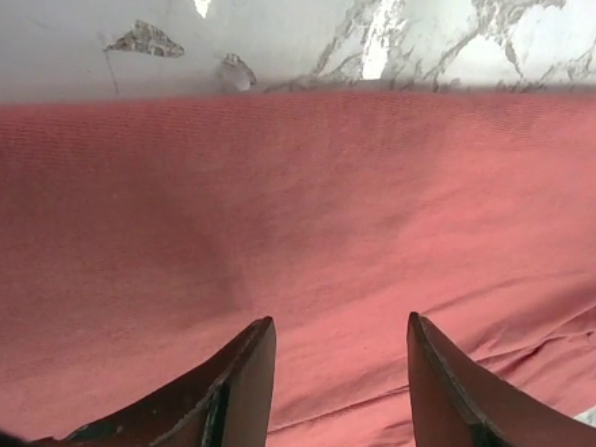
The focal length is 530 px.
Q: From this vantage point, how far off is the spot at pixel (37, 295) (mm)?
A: The z-distance from the camera to the spot at pixel (37, 295) is 126 millimeters.
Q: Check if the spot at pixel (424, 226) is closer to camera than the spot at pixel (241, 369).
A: nope
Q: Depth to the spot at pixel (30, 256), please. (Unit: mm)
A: The estimated depth of the spot at pixel (30, 256) from the camera is 118 millimeters.
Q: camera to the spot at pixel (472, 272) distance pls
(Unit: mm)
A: The z-distance from the camera to the spot at pixel (472, 272) is 197 millimeters.
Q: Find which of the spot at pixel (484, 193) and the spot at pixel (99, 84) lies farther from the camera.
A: Seen from the camera, of the spot at pixel (484, 193) and the spot at pixel (99, 84) the further one is the spot at pixel (484, 193).
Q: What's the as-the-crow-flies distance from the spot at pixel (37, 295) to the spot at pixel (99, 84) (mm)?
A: Taking depth into account, the spot at pixel (37, 295) and the spot at pixel (99, 84) are 52 millimeters apart.
